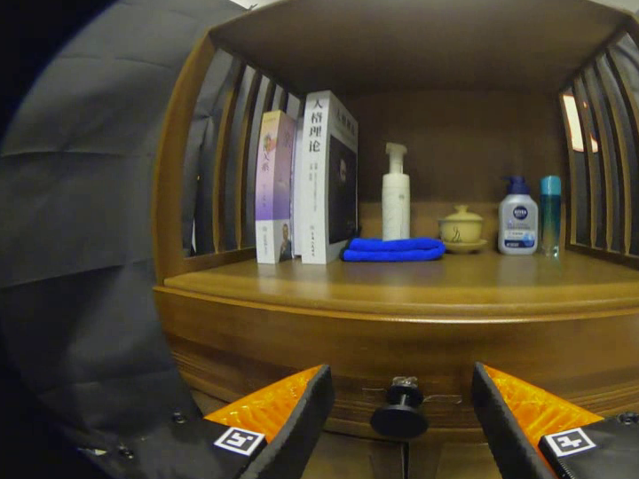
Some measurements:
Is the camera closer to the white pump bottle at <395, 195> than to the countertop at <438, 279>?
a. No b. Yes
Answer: a.
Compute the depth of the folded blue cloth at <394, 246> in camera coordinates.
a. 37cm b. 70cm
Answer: a.
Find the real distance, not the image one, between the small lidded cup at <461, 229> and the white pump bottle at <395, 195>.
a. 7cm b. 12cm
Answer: b.
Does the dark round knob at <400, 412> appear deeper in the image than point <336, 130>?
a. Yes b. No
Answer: b.
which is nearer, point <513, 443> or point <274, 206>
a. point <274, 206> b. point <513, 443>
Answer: b.
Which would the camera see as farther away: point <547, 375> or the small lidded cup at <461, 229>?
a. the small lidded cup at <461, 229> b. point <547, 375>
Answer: a.
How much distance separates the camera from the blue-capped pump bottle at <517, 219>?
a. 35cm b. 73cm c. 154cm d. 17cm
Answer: a.
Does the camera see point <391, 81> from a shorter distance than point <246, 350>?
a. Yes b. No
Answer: b.
